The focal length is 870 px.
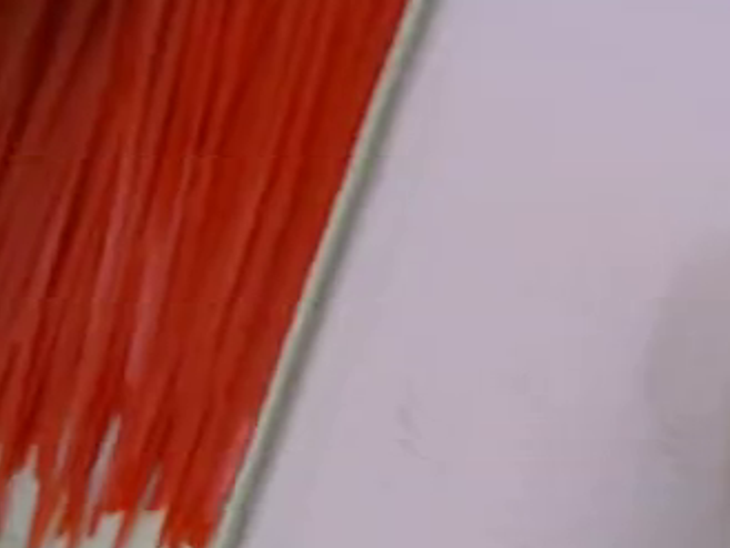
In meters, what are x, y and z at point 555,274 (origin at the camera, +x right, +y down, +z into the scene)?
(0.070, 0.000, 0.317)

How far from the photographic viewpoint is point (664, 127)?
314mm

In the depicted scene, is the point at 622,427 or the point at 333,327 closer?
the point at 622,427

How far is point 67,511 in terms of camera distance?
37.9 cm

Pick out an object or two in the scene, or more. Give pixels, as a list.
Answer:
- cable ties [158, 169]

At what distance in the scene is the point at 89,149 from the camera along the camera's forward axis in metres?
0.41

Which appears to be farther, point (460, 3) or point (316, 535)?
point (460, 3)

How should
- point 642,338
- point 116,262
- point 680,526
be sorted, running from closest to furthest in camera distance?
point 680,526 < point 642,338 < point 116,262

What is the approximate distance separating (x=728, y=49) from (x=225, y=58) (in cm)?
20.3

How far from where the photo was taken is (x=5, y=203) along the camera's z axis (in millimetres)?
425

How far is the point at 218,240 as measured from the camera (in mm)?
372

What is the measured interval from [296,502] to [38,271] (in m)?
0.16

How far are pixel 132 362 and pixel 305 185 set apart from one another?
0.345ft

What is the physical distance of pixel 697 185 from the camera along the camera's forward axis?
304mm

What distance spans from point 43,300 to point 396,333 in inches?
6.56

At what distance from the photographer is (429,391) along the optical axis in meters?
0.33

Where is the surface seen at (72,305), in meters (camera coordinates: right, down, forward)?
(-0.128, 0.015, 0.396)

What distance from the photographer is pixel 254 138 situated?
0.38m
